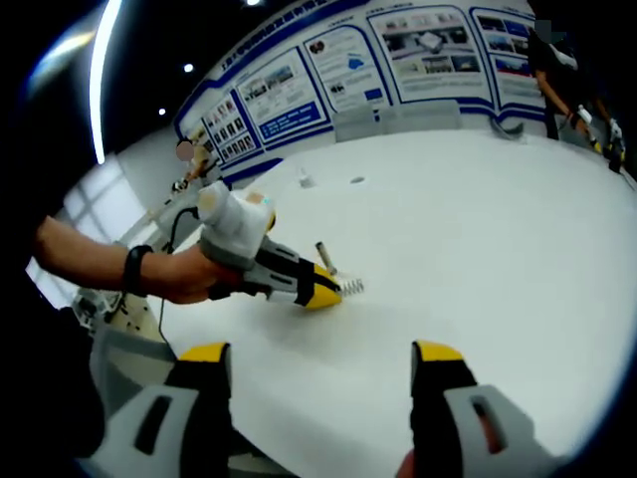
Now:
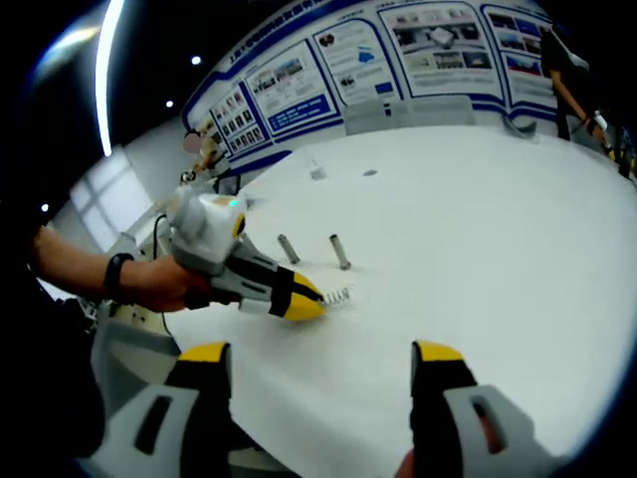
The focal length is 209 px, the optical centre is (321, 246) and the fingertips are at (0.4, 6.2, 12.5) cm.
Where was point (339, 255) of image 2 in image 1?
[326, 262]
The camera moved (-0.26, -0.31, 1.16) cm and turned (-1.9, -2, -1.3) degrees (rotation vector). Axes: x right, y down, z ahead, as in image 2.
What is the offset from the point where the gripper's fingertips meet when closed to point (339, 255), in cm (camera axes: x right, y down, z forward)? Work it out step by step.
In image 1: (326, 262)
Lens distortion: small
Without the rotation = (326, 262) rotated by (1.9, 2, 1.3) degrees = (333, 255)
Disparity in x = 333 - 339 = -6 px, too small to triangulate
Depth by eye ≈ 28.7 cm
Right of the camera = (x - centre x) * depth / focal length = (339 - 321) * 28.7 / 209 = 2.5 cm
Down from the camera = (y - centre y) * depth / focal length = (255 - 246) * 28.7 / 209 = 1.2 cm
From the fingertips = (right, down, depth) - fingertips = (2.5, 1.2, 28.7) - (0.4, 6.2, 12.5) = (2.1, -5.0, 16.2) cm
Between the fingers? no
